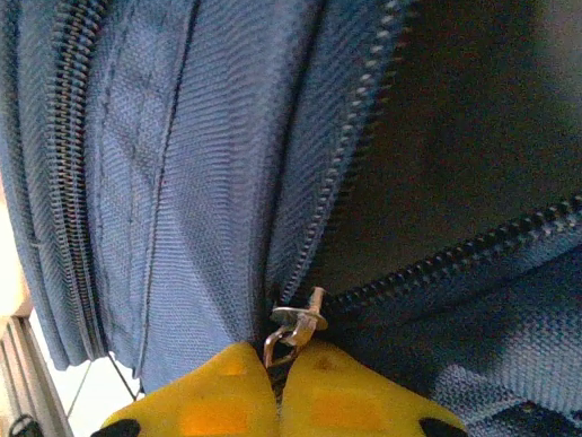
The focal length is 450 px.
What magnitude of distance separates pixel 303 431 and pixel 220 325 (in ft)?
0.152

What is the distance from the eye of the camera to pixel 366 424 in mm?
69

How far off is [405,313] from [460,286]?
0.012 metres

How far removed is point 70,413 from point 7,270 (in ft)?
0.950

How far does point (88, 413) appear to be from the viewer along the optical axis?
0.455 metres

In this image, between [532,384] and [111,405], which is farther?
[111,405]

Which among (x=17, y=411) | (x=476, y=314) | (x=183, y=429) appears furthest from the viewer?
(x=17, y=411)

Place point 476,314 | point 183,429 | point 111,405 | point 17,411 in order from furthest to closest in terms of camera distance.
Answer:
point 17,411
point 111,405
point 476,314
point 183,429

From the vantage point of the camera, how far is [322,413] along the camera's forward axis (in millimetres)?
68

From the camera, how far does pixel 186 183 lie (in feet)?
0.311

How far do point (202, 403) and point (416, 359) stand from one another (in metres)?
0.044

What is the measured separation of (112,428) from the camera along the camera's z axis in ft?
0.199

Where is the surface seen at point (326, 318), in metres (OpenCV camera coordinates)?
(0.007, 0.021, 0.094)

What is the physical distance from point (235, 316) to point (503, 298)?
5.4 cm

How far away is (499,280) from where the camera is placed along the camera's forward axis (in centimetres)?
8.6

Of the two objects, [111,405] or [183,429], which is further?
[111,405]

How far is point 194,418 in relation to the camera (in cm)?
6.9

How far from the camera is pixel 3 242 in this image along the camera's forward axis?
2.089 ft

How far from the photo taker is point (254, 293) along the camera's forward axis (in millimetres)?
92

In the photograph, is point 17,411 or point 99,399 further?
point 17,411

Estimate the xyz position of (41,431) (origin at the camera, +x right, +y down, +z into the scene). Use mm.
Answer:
(-286, 244, 496)

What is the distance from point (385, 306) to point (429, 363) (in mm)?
14

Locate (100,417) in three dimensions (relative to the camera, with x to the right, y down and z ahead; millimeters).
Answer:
(-190, 198, 436)
